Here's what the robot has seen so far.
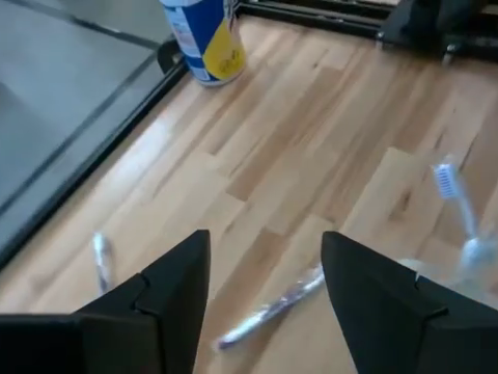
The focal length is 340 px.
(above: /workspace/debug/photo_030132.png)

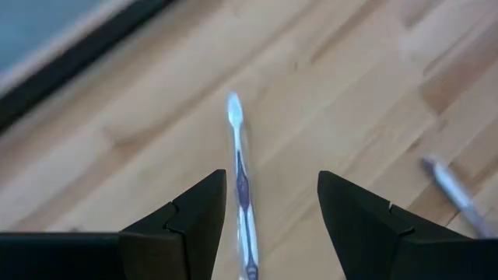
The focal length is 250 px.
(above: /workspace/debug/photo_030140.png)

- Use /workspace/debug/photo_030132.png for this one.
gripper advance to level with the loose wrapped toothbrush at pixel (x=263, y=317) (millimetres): 221
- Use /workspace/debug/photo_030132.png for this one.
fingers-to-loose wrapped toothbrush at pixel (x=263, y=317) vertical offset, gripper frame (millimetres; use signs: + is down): +219
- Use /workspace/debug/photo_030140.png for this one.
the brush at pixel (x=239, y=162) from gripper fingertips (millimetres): 144
